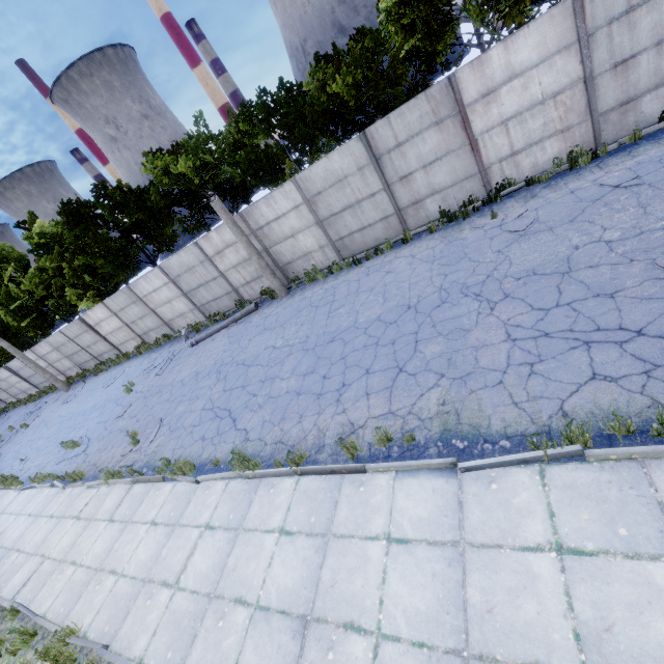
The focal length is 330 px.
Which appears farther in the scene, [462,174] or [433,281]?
[462,174]

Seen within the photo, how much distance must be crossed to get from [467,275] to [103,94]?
10776 centimetres

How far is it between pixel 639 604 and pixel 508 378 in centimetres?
300

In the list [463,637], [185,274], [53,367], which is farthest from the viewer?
[53,367]

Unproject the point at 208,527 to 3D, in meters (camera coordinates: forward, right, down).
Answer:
(6.57, -2.45, 3.87)

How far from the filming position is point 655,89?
8.41 metres

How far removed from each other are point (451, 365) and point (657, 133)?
28.2 ft

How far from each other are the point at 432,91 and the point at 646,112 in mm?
5571

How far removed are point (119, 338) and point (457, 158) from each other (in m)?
22.1

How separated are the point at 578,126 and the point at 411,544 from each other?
11.4 meters

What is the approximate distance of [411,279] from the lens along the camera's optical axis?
966 cm

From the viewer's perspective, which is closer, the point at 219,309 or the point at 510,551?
the point at 510,551

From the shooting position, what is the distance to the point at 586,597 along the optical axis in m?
3.18

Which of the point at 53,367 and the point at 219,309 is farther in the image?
the point at 53,367

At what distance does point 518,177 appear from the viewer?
10391 millimetres

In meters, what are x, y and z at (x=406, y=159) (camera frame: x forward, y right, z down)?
(10.93, 2.44, -5.69)

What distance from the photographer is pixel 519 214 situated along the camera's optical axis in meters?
9.03

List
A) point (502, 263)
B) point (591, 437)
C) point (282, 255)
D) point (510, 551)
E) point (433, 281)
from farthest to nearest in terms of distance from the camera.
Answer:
point (282, 255)
point (433, 281)
point (502, 263)
point (591, 437)
point (510, 551)

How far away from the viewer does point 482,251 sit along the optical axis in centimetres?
873

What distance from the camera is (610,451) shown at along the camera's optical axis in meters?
3.83

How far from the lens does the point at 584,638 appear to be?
9.80 feet

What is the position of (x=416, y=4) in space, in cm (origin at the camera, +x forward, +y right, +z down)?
(1046, 266, -1031)

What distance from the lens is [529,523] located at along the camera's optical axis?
3.85 metres
